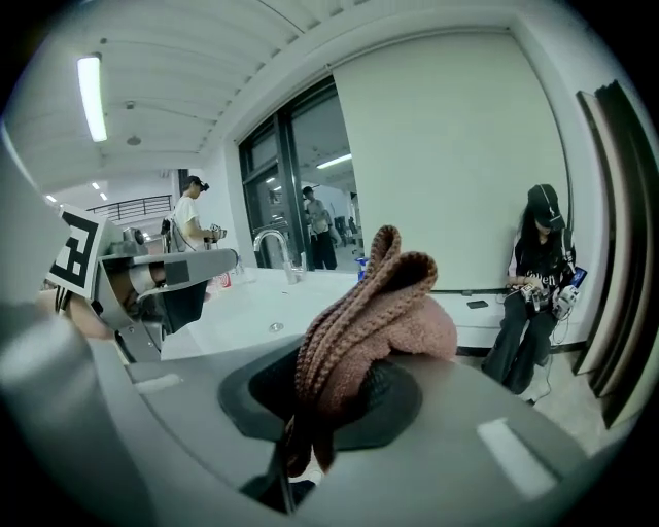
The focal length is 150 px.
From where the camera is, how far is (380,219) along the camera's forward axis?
1.122 meters

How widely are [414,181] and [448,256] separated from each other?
0.581 meters

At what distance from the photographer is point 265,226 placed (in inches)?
78.89

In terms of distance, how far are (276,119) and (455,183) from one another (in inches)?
75.00

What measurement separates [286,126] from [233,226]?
1510 mm

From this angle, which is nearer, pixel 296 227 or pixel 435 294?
pixel 435 294

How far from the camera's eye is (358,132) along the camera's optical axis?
3.240ft

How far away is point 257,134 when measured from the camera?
1731mm

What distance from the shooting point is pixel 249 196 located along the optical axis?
2.050 meters

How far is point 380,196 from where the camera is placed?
1.071 metres

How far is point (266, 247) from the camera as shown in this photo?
2348 millimetres

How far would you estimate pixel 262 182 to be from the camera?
1.878 metres

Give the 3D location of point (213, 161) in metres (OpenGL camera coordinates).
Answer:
(-1.908, 1.630, -1.959)

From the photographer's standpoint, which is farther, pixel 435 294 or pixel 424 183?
pixel 435 294

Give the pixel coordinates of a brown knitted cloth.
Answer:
[362,328]

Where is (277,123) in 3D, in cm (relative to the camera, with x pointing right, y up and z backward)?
(-59.0, 156.3, -138.7)

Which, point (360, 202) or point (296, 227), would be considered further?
point (296, 227)

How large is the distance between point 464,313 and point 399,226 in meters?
0.750
